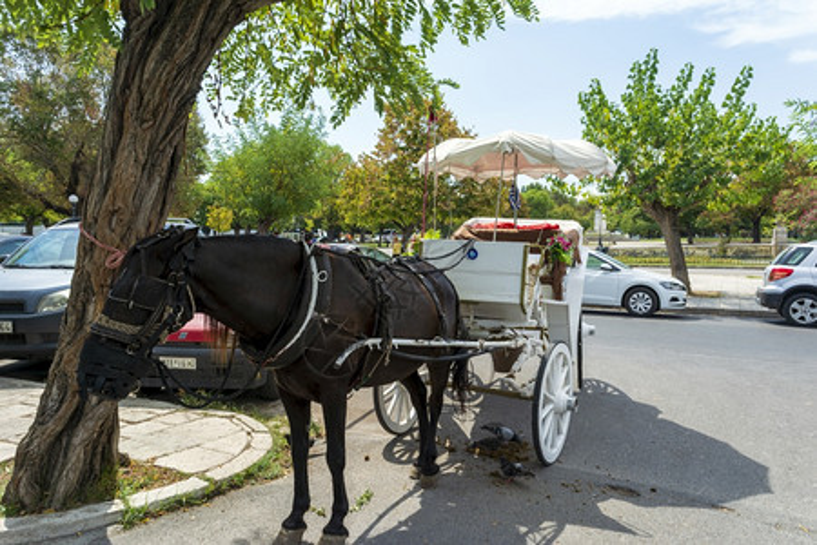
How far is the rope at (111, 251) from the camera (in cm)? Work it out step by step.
Endpoints: (79, 227), (124, 257)
True size ≈ 31.7 cm
Size in the image = sqrt((124 - 79)^2 + (257 - 227)^2) = 54 px
Focal length ≈ 550 px
Depth = focal length * true size / size in the image = 550 * 31.7 / 54 = 322.9 cm
